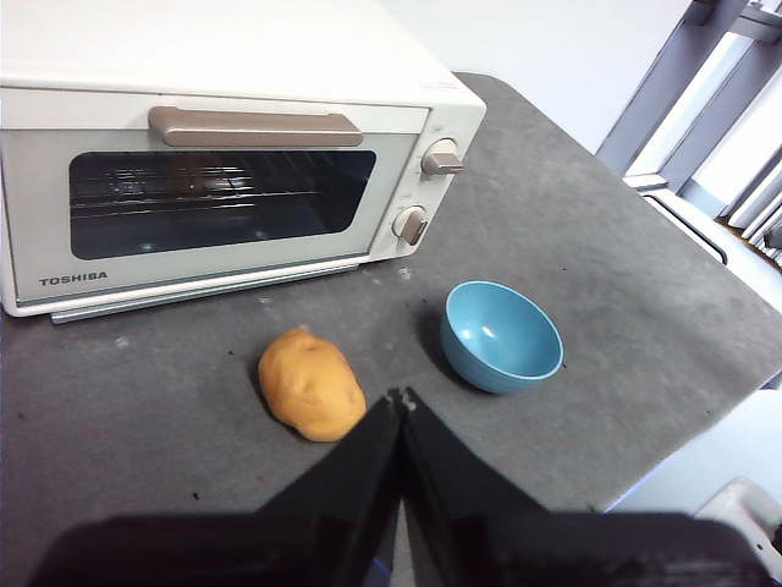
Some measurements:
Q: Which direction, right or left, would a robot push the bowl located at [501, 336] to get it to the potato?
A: Left
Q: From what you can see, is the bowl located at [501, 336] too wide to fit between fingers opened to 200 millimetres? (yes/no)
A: No
